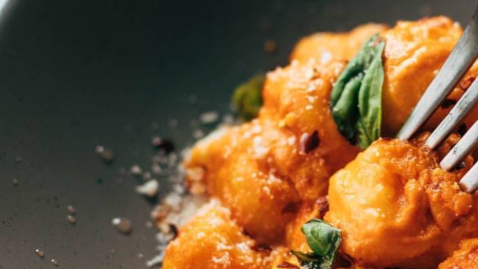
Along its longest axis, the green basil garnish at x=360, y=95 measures 3 cm.
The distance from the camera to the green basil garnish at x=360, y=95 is 43 cm.
